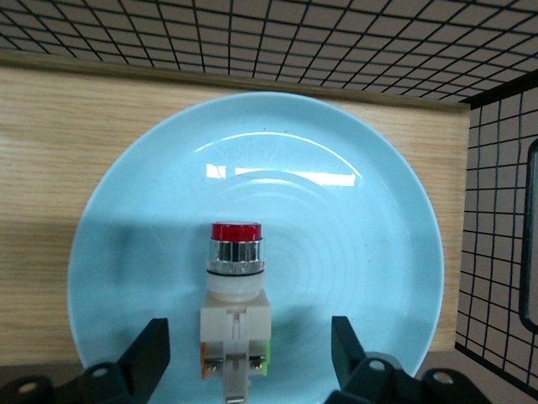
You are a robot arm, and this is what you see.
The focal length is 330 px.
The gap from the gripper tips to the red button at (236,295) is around 27 mm.
